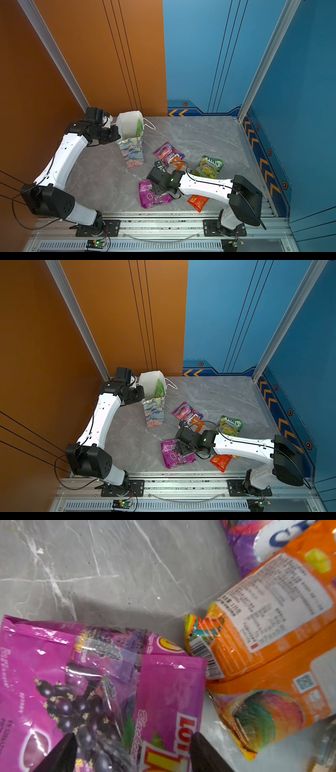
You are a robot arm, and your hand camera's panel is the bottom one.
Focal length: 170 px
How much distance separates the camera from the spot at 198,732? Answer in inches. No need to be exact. 4 inches
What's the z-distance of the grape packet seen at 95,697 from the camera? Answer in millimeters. 114 millimeters
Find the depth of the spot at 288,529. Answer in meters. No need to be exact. 0.16 meters
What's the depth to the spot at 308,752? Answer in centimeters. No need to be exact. 18 centimeters
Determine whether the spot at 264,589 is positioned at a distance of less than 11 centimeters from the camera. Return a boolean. false
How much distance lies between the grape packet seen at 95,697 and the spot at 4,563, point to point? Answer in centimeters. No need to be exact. 18 centimeters
